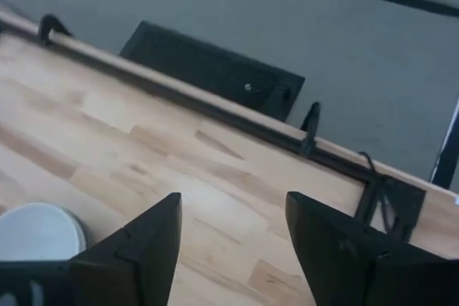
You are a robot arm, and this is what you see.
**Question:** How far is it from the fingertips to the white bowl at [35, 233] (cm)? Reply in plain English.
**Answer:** 39.6 cm from the fingertips.

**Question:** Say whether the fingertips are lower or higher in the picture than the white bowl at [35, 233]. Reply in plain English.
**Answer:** The fingertips are higher in the picture.

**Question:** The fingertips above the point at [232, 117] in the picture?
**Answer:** No.

